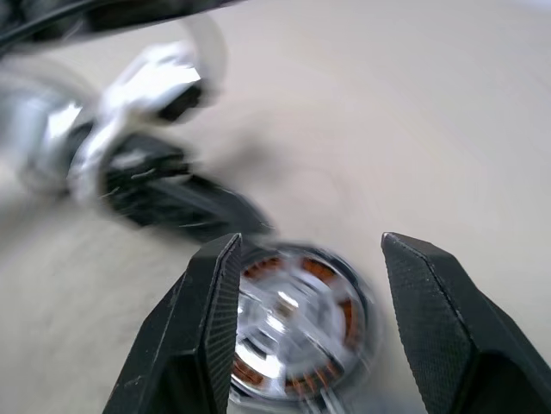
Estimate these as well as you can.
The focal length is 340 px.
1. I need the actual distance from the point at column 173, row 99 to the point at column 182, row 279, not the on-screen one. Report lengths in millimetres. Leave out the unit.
156
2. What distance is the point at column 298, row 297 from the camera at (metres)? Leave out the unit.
0.165
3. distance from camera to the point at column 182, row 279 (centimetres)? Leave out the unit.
7.4
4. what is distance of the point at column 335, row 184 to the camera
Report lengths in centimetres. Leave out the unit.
25.0
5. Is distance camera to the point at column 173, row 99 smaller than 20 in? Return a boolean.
true
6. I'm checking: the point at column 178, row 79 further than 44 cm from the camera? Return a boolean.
false
